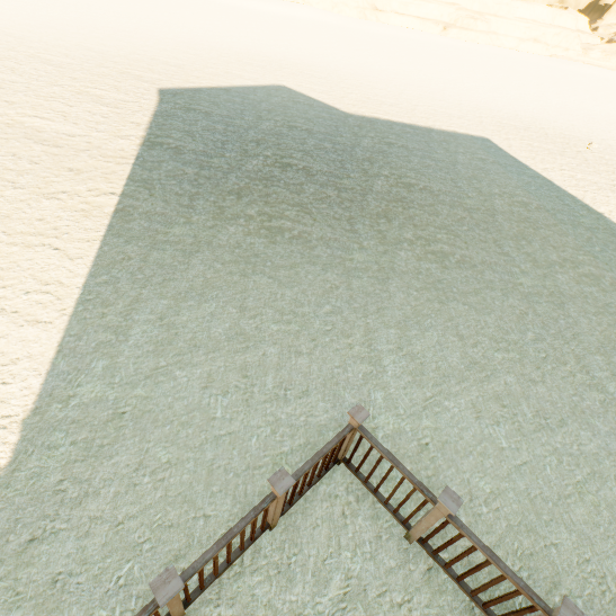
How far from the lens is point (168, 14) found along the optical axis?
102 feet

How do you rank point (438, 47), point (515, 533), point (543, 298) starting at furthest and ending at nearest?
1. point (438, 47)
2. point (543, 298)
3. point (515, 533)

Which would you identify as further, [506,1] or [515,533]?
[506,1]

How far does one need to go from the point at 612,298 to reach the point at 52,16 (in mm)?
32216

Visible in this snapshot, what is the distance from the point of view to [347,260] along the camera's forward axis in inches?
287

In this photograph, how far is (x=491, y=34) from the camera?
6873cm

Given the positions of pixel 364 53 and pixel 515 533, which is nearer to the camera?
pixel 515 533

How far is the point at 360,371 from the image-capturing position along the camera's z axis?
17.4 feet

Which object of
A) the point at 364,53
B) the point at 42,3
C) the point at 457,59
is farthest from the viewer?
the point at 457,59

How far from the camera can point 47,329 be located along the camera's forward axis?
16.1 ft

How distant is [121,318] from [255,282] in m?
2.19

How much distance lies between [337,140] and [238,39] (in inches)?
817

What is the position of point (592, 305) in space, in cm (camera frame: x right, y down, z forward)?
(591, -6, 757)

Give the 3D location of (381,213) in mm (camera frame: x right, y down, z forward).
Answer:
(1851, -2424, 9072)

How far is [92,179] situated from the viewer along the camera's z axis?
7982 mm

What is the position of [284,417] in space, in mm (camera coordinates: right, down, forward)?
(-302, 1353, 4585)

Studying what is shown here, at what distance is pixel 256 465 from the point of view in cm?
411

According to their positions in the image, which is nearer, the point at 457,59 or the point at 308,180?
the point at 308,180

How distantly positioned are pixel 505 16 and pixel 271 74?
82.7 m

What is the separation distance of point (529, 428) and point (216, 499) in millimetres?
4195

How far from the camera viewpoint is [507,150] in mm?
15375

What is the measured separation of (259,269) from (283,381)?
96.3 inches

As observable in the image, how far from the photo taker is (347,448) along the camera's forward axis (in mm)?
4022
